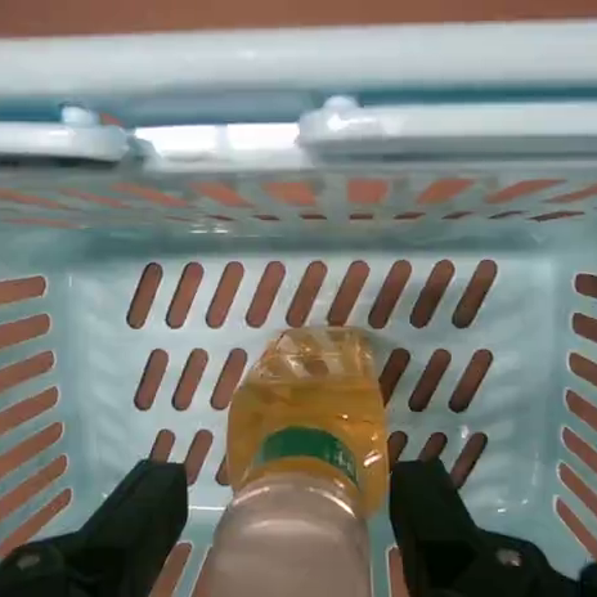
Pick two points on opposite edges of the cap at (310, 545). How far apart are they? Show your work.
Real size ≈ 3.7 cm
Edges: (214, 545), (367, 545)
Size in the image = 367 - 214 = 153 px
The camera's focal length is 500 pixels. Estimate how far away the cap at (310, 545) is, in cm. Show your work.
Depth = focal length × real size / size in the image = 500 × 3.7 / 153 = 12.1 cm
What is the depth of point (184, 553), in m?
0.264
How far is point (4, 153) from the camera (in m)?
0.086
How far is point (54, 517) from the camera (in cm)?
26.1
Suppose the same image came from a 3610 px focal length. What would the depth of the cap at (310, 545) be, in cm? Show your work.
Depth = focal length × real size / size in the image = 3610 × 3.7 / 153 = 87.3 cm
